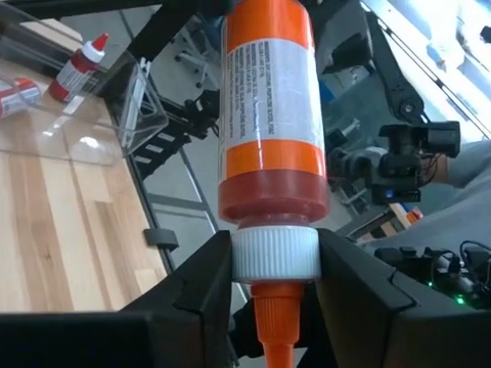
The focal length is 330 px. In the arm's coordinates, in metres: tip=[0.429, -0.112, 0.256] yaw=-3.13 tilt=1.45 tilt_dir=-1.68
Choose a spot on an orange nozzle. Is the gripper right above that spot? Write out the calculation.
Orange nozzle: pixel (278, 295)
Where the gripper would land: (276, 245)
Gap right in the image ≈ 0.000 m
Gap up in the image ≈ -0.021 m
Image right, in the arm's axes = (cos(yaw), sin(yaw)) = (cos(-3.13), sin(-3.13)) = (-1.000, -0.012)
Image up, in the arm's axes = (-sin(yaw), cos(yaw)) = (0.012, -1.000)
Move = gap right × image right + gap up × image up = 0.000 × (-1.000, -0.012) + (-0.021) × (0.012, -1.000) = (0.000, 0.021) m
Target = tip + move = (0.429, -0.112) + (0.000, 0.021) = (0.429, -0.091) m
Distance to move = √(0.000² + 0.021²) = 0.021 m
Lined up (within 0.02 m)? 0.021 ≥ 0.02, so no
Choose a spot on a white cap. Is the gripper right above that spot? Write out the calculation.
White cap: pixel (276, 255)
Where the gripper would land: (276, 245)
Gap right in the image ≈ -0.009 m
Gap up in the image ≈ -0.017 m
Image right, in the arm's axes = (cos(yaw), sin(yaw)) = (cos(-3.13), sin(-3.13)) = (-1.000, -0.012)
Image up, in the arm's axes = (-sin(yaw), cos(yaw)) = (0.012, -1.000)
Move = gap right × image right + gap up × image up = -0.009 × (-1.000, -0.012) + (-0.017) × (0.012, -1.000) = (0.009, 0.017) m
Target = tip + move = (0.429, -0.112) + (0.009, 0.017) = (0.438, -0.095) m
Distance to move = √(0.009² + 0.017²) = 0.019 m
Lined up (within 0.02 m)? 0.019 < 0.02, so yes
